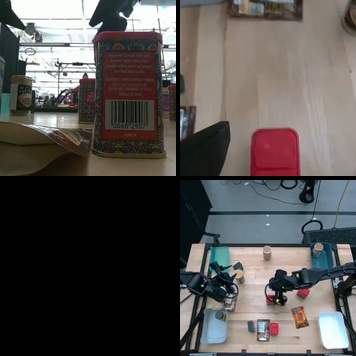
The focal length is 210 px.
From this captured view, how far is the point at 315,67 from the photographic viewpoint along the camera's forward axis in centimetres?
32.0

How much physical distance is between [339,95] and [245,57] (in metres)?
0.15

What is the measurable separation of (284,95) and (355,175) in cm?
14.4

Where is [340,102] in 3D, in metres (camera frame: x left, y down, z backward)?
(-0.105, 0.022, -0.296)

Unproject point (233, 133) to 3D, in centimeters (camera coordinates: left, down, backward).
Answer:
(4.7, 6.3, -29.3)

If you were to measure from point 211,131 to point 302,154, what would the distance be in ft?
0.68

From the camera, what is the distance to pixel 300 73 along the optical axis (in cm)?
31.7

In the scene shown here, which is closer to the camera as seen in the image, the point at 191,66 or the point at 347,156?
the point at 347,156

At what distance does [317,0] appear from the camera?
1.198 ft

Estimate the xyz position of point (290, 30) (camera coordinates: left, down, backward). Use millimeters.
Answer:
(-37, -94, -347)

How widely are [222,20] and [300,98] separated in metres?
0.19

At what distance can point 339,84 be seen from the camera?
306 mm

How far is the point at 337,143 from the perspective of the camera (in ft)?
0.91

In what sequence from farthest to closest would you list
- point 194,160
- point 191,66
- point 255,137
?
point 191,66 → point 255,137 → point 194,160

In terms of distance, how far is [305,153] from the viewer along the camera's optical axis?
10.82 inches

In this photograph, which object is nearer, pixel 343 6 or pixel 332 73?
pixel 332 73

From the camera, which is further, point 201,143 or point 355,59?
point 355,59

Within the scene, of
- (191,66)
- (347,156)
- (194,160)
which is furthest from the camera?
(191,66)

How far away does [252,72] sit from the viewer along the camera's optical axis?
0.33 metres

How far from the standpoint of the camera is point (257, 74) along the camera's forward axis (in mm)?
323

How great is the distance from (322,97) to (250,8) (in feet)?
0.62

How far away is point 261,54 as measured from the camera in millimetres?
335

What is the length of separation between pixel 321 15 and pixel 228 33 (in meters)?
0.16
